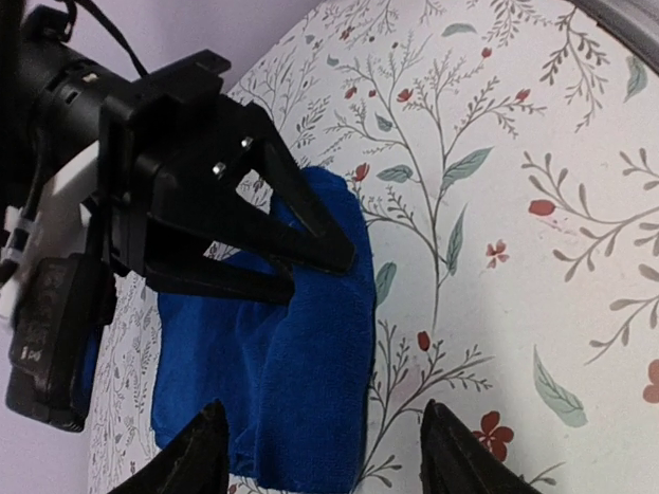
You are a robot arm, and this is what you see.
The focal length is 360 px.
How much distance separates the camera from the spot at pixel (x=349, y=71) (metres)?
0.262m
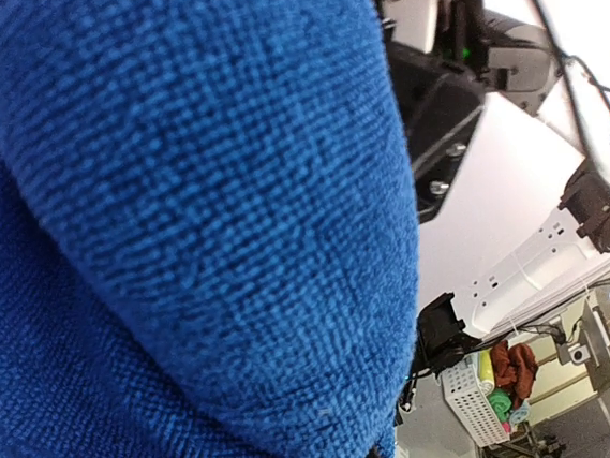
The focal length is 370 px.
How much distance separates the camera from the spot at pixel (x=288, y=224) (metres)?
0.052m
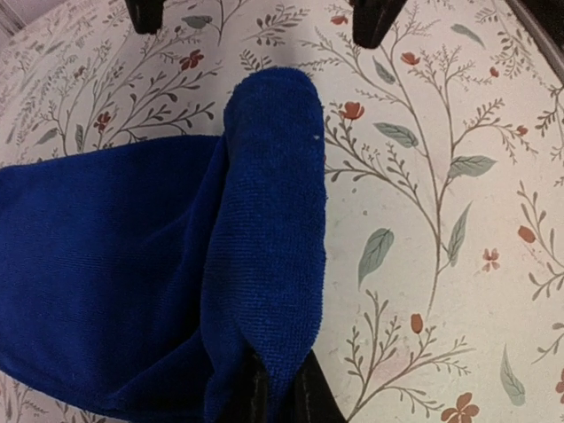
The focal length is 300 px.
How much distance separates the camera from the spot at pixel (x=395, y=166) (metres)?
0.134m
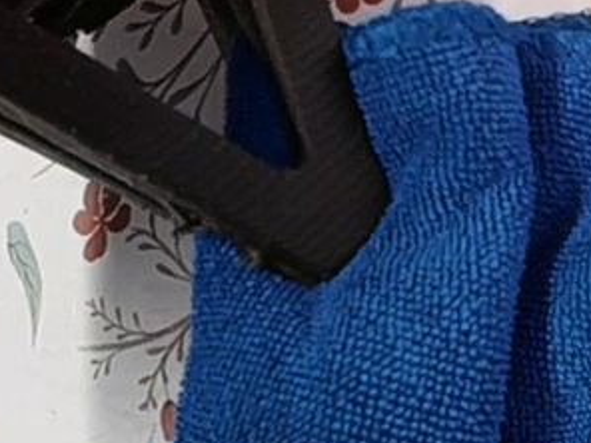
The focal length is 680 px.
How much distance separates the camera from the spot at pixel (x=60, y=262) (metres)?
0.149m
